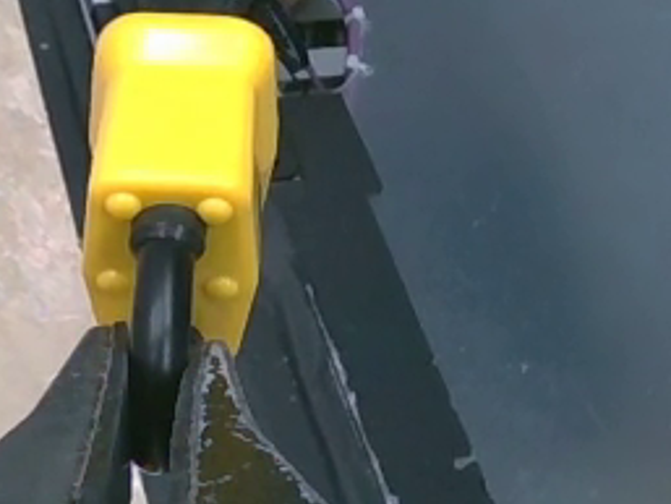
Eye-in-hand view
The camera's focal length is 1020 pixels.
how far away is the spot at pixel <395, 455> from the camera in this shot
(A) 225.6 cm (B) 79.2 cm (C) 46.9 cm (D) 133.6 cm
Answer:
C
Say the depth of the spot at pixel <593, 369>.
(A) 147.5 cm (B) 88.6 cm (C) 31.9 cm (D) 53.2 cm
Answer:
D
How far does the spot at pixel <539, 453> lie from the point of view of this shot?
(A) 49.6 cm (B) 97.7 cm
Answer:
A
